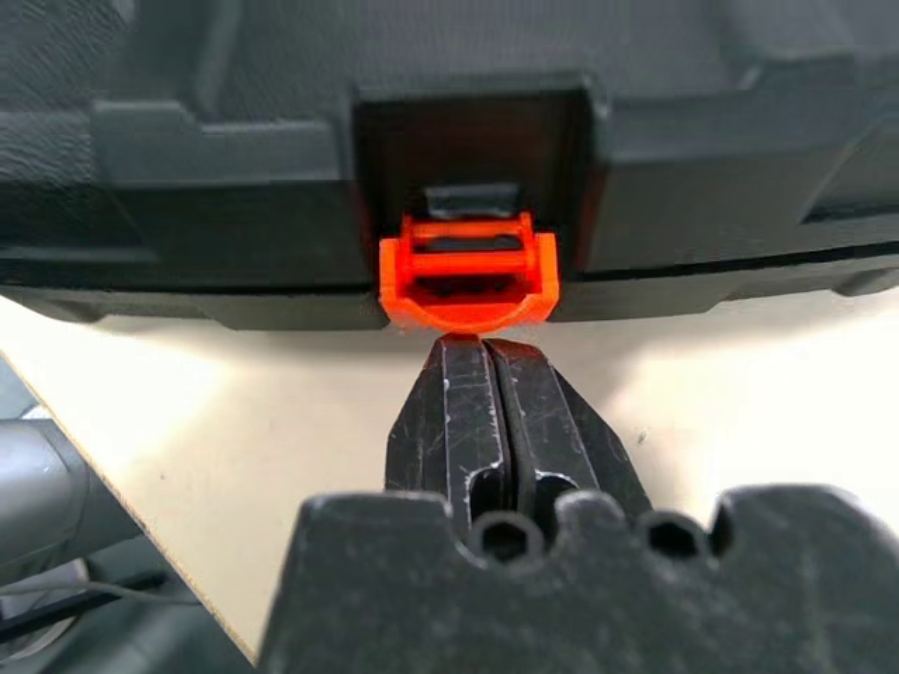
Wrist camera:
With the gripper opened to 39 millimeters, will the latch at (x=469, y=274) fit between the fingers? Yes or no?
yes
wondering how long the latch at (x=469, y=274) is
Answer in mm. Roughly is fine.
27 millimeters
